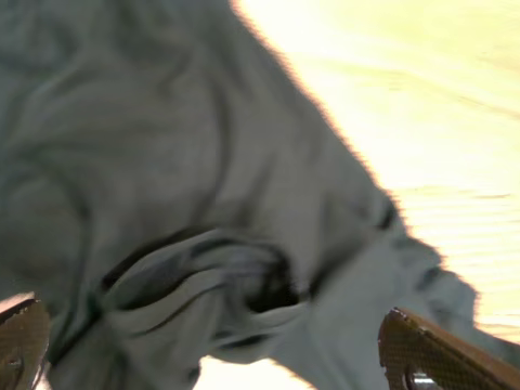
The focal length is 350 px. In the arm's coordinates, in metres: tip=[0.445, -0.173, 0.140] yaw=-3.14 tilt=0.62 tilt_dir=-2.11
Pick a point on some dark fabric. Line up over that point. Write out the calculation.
Dark fabric: pixel (113, 171)
Spot straight below the gripper: (142, 262)
Offset right in the image ≈ -0.018 m
Offset up in the image ≈ 0.058 m
Image right, in the arm's axes = (cos(yaw), sin(yaw)) = (cos(-3.14), sin(-3.14)) = (-1.000, -0.002)
Image up, in the arm's axes = (-sin(yaw), cos(yaw)) = (0.002, -1.000)
Move = offset right × image right + offset up × image up = -0.018 × (-1.000, -0.002) + 0.058 × (0.002, -1.000) = (0.018, -0.058) m
Target = tip + move = (0.445, -0.173) + (0.018, -0.058) = (0.463, -0.231) m
Length of the move = √(0.018² + (-0.058)²) = 0.061 m
Lined up before the move (within 0.02 m)? 0.061 ≥ 0.02, so no
